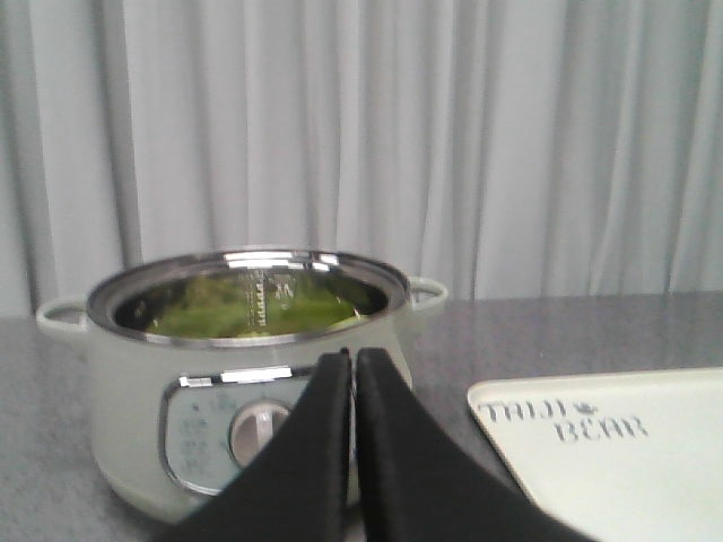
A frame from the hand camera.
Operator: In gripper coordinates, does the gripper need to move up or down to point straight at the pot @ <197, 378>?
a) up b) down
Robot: b
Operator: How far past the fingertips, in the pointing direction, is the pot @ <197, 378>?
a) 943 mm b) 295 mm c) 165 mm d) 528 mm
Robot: c
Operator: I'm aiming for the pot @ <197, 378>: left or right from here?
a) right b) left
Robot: b
